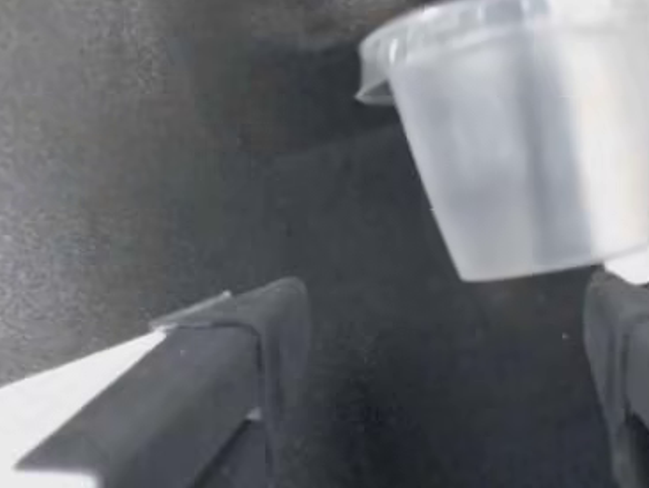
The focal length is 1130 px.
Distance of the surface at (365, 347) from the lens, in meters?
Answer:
The z-distance from the camera to the surface at (365, 347) is 0.17m.
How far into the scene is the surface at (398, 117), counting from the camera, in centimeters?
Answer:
The surface at (398, 117) has a depth from the camera of 18cm.
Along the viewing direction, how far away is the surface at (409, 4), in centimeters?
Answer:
The z-distance from the camera to the surface at (409, 4) is 19cm.
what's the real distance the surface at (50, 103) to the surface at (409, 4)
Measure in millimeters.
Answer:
The distance from the surface at (50, 103) to the surface at (409, 4) is 66mm.
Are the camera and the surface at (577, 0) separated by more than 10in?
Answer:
no
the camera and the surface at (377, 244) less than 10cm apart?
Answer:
no
